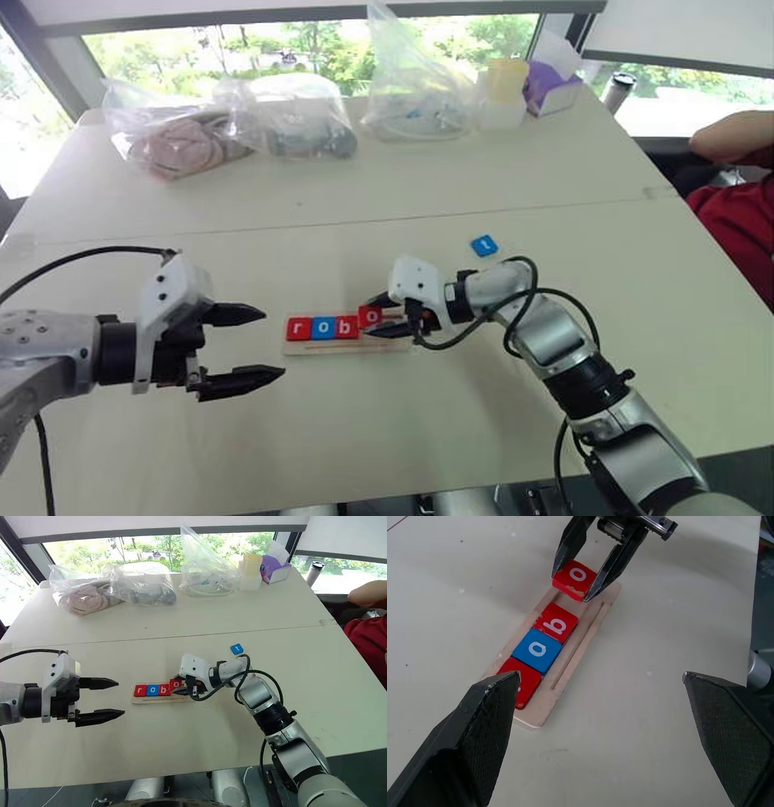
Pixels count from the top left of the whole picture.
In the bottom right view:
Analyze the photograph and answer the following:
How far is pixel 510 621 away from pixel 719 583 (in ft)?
0.794

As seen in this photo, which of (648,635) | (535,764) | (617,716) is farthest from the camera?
(648,635)

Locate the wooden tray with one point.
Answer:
[571, 654]

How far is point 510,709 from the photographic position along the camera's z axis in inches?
3.51

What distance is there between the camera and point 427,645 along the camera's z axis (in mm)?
183

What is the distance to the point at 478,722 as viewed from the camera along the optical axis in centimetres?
6.4

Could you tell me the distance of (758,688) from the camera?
1.128ft

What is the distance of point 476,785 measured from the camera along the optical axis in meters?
0.063

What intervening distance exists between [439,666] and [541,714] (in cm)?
8.5

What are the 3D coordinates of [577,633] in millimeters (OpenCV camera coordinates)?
(-3, -26, 210)

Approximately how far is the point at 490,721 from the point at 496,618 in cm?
15.1

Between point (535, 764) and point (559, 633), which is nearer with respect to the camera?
point (535, 764)

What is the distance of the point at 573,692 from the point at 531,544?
0.537ft

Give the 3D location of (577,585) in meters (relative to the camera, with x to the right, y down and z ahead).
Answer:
(-0.003, -0.064, 0.197)

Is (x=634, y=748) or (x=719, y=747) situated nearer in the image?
(x=719, y=747)

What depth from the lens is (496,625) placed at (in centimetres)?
20.1

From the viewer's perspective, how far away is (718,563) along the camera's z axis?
0.963ft

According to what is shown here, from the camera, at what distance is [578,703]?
18.7 cm
